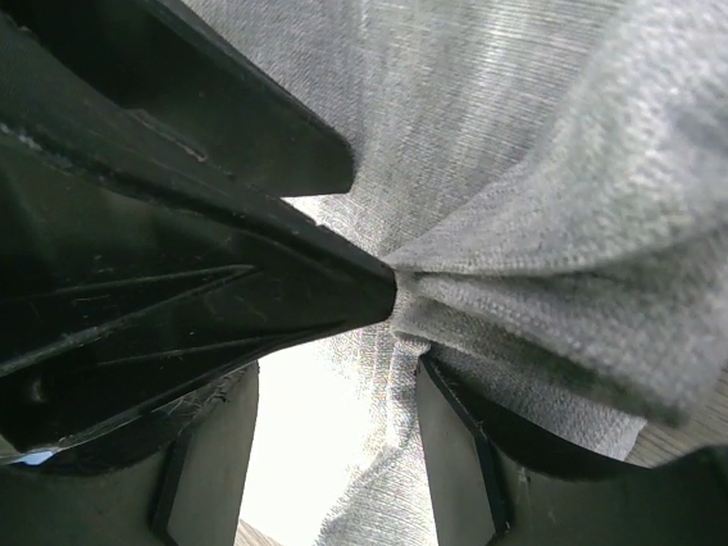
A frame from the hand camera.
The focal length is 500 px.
Query: I'd like the distance from the camera to the cloth located at (551,191).
Result: 10.1 centimetres
Query: Is the robot's tool lined up with the cloth located at (551,191), allowing 5 centimetres of error?
Result: no
